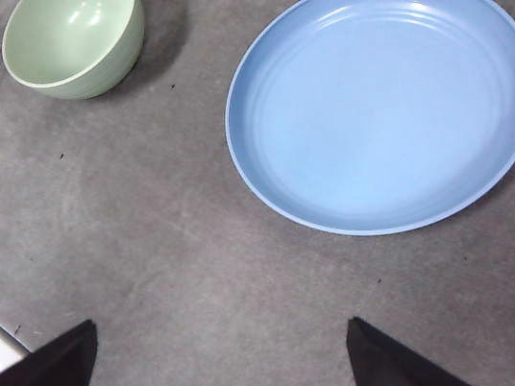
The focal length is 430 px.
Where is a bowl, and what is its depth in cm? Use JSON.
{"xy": [75, 45], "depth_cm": 44.2}
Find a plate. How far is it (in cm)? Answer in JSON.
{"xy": [375, 109], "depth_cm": 31.2}
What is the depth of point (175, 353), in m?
0.311
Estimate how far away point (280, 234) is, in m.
0.313
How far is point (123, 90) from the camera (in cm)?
40.1
